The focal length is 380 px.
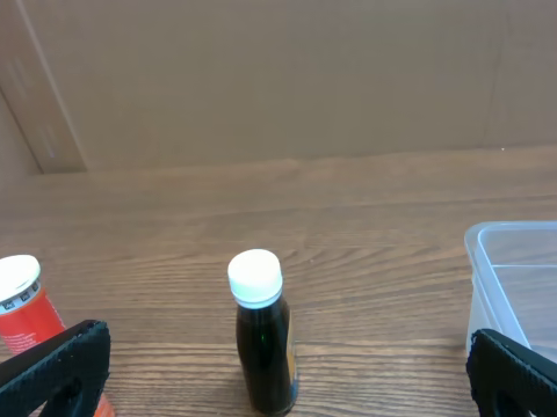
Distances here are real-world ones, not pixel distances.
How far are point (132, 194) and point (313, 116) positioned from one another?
0.30 m

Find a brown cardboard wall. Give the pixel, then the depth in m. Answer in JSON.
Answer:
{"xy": [298, 80], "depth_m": 0.555}

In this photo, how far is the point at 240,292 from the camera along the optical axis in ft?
0.68

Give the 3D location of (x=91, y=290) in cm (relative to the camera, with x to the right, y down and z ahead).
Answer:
(-18.9, 8.3, 38.4)

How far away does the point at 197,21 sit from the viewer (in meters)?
0.53

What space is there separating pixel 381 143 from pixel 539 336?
37.8 cm

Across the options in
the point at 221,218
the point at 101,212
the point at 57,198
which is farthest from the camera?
the point at 57,198

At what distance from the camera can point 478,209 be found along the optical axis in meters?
0.43

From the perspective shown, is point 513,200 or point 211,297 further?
point 513,200

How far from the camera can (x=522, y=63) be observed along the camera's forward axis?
51.2 cm

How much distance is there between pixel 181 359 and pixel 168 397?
0.106ft

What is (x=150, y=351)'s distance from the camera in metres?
0.31

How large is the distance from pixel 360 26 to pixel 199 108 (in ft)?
0.88

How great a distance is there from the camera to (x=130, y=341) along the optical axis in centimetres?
31.9

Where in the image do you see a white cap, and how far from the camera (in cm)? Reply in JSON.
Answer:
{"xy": [1, 279], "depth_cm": 18.9}

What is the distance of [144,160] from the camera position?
2.137 feet

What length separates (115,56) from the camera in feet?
1.86

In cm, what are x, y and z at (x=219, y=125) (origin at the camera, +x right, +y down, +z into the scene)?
(-9.3, -13.2, 60.4)
